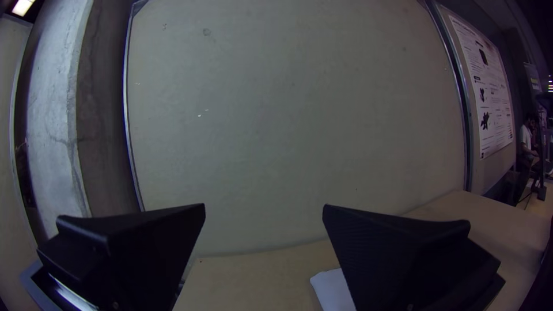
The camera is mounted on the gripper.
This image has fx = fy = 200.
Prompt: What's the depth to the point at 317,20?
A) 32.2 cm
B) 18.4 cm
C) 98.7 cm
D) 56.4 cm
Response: D

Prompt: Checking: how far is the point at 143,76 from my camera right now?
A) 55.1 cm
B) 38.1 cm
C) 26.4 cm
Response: A

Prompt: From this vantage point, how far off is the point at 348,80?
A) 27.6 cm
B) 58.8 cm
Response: B

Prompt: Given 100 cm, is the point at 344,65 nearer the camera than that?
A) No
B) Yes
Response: B

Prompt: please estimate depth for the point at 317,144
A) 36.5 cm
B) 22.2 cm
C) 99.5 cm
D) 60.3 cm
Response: D

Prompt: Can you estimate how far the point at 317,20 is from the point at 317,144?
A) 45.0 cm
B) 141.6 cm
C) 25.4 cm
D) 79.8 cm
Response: A

